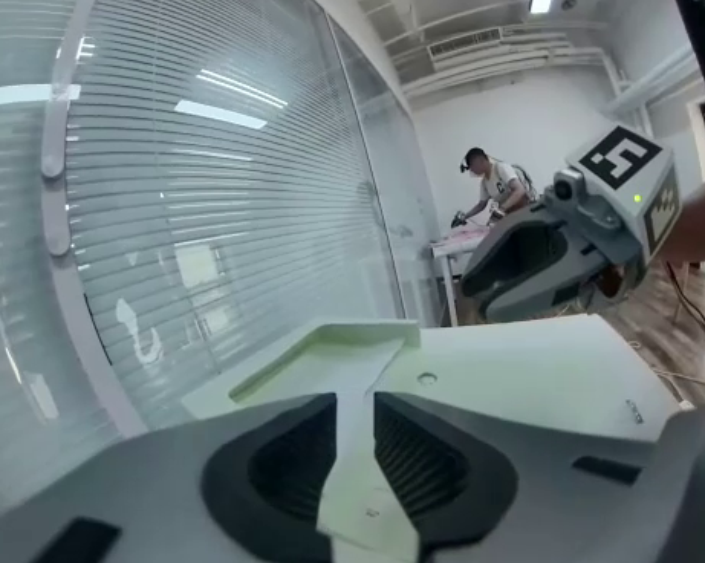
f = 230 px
Which sits closer to the camera, the folder at (522, 383) or the point at (464, 118), in this frame? -> Going with the folder at (522, 383).
i need the depth for the point at (254, 192)
Give it in inches. -> I'd estimate 17.3 in.
What is the depth value of the point at (328, 71), in inches? -> Close to 29.7 in.
Which of these two is further from the camera: the point at (540, 150), the point at (262, 167)? -> the point at (540, 150)
what's the real distance the folder at (522, 383) to the point at (254, 192)
Give it in inches. -> 22.3 in
